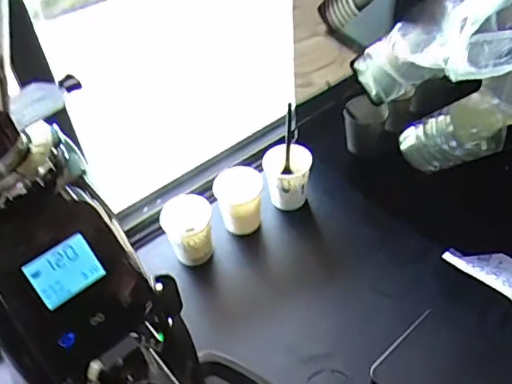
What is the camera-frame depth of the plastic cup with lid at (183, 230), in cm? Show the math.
Edges: (187, 194), (187, 266)
Actual size across the line of sight ≈ 9.9 cm
Size in pixels = 266 − 194 = 72 px
Focal length ≈ 530 px
Depth = focal length × actual size ÷ size in pixels = 530 × 9.9 ÷ 72 = 72.9 cm
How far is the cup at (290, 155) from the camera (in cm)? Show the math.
Edges: (291, 102), (273, 204)
Actual size across the line of sight ≈ 15.2 cm
Size in pixels = √((291 − 273)² + (204 − 102)²) = 104 px
Depth = focal length × actual size ÷ size in pixels = 530 × 15.2 ÷ 104 = 77.5 cm
